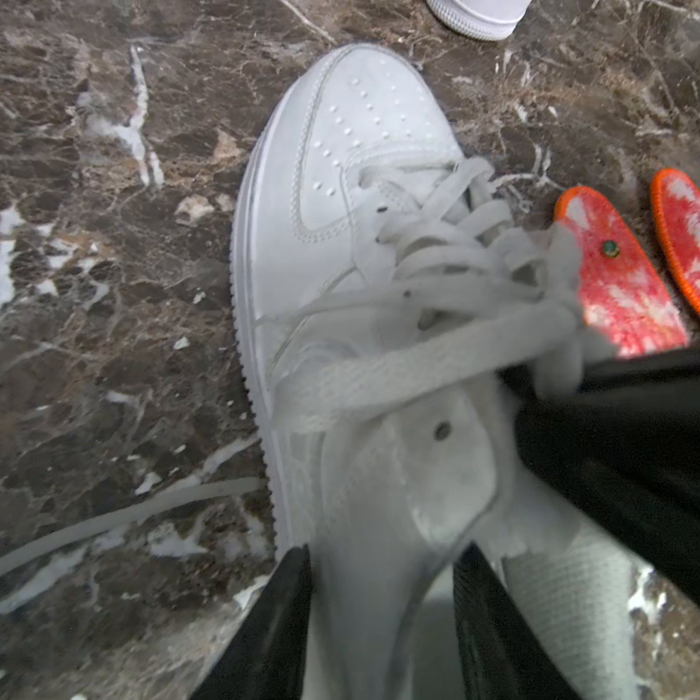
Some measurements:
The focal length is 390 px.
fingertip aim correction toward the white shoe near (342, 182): Left 1.2 cm and up 7.1 cm.
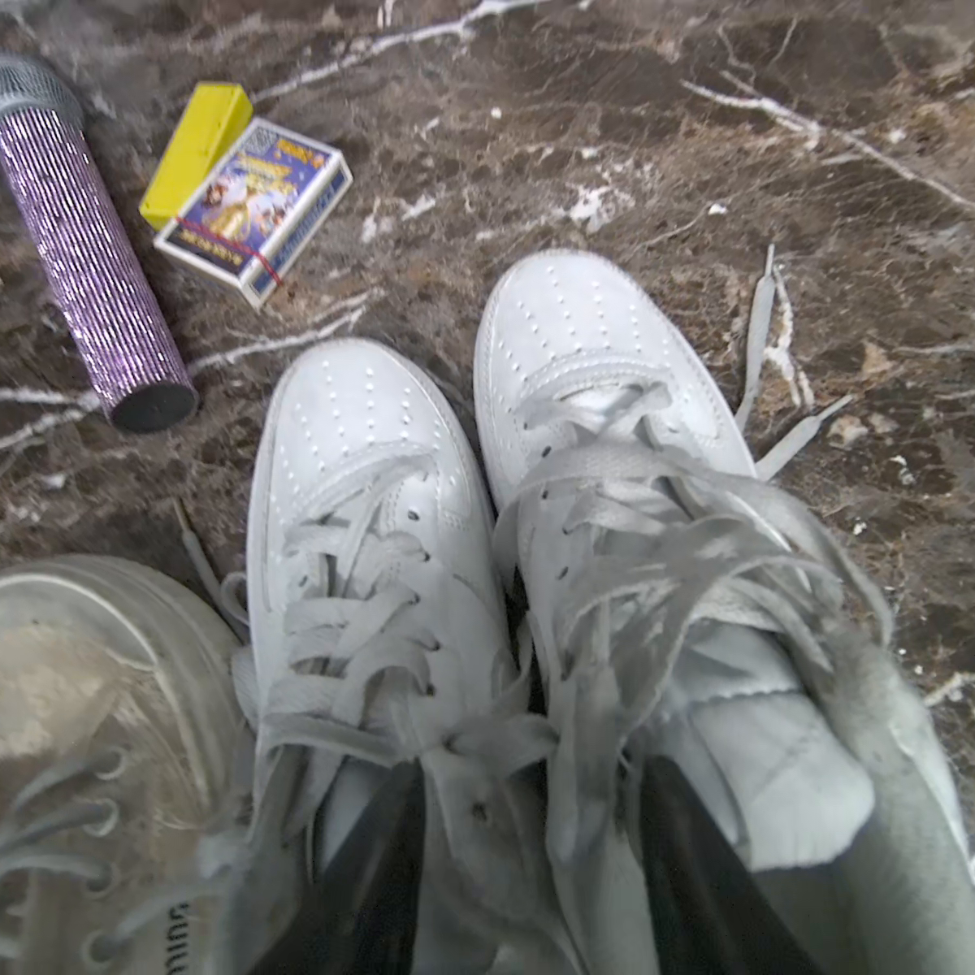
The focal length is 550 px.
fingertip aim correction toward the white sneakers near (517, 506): Left 0.2 cm and up 1.1 cm.
